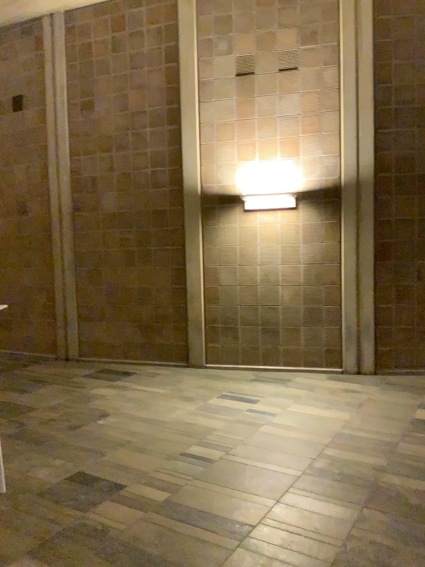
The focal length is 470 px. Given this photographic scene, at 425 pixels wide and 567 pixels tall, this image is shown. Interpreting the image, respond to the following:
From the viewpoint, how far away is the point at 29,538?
2447mm

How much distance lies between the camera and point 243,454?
3408 millimetres

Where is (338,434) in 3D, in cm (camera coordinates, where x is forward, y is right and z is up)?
(372, 101, -124)

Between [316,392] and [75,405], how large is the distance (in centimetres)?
238

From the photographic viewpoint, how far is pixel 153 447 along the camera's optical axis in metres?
3.55

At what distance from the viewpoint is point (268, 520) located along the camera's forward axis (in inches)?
100

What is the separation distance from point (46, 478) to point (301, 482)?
5.42 feet

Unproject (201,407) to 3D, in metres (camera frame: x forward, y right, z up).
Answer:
(4.45, -0.10, -1.23)

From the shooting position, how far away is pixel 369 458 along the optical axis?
10.8 ft

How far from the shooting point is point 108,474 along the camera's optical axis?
314 centimetres

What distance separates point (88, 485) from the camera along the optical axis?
3.00 metres

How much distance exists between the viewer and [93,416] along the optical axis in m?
4.22

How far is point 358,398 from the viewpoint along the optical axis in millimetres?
4508

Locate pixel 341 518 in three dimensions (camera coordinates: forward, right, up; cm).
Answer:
(256, 70, -131)
